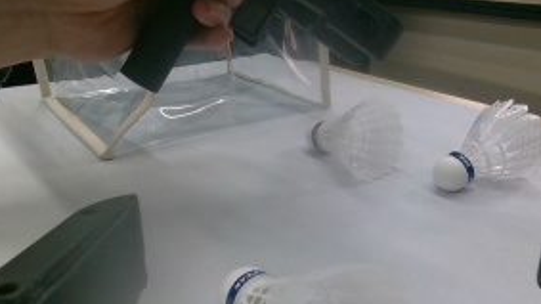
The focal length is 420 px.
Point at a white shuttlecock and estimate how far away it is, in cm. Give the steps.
Position in the image: (505, 148)
Opposite edges: (461, 188), (534, 115)
Apparent size = √((534 − 461)² + (188 − 115)²) = 103 px
Actual size ≈ 7.3 cm
Distance = focal length × actual size / apparent size = 420 × 7.3 / 103 = 29.8 cm
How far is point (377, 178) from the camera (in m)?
0.32
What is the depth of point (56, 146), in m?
0.36
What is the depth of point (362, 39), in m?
0.22
